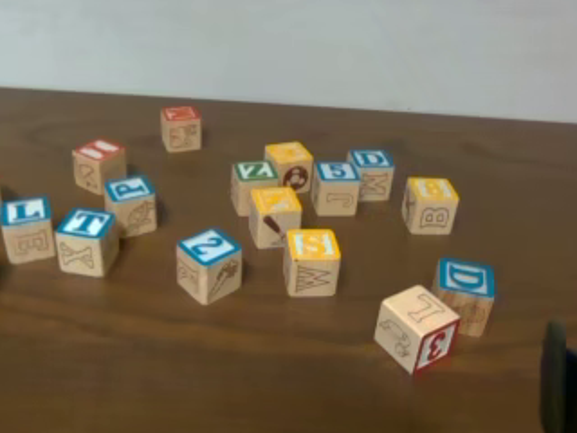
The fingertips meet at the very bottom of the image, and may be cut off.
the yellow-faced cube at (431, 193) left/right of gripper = Right
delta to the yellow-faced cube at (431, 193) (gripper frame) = Right 12.9 centimeters, then down 9.6 centimeters, then forward 30.1 centimeters
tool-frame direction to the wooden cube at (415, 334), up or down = Down
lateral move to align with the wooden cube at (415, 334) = Right 8.7 centimeters
